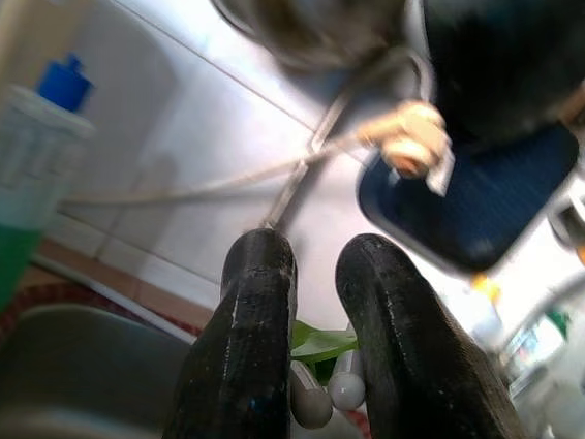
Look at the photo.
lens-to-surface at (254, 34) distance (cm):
45.6
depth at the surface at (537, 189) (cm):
58.0
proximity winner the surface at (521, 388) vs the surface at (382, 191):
surface at (382, 191)
